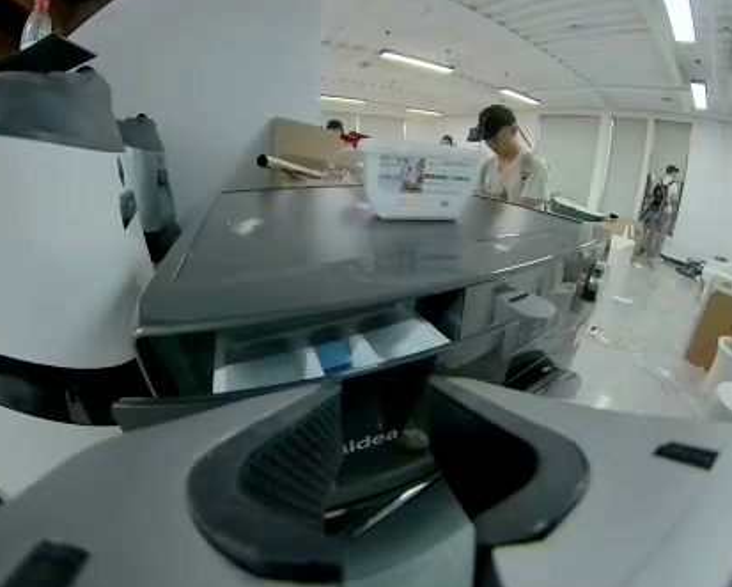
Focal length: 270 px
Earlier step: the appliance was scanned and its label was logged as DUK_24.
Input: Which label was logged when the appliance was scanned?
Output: The label logged was DUK_24.
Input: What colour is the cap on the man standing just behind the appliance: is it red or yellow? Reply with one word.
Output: Black
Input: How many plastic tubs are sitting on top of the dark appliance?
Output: Just one.
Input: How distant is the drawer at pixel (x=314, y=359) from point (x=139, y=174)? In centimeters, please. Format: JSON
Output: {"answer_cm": 98.2}
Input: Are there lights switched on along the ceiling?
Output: Yes, several long ceiling lights are glowing.
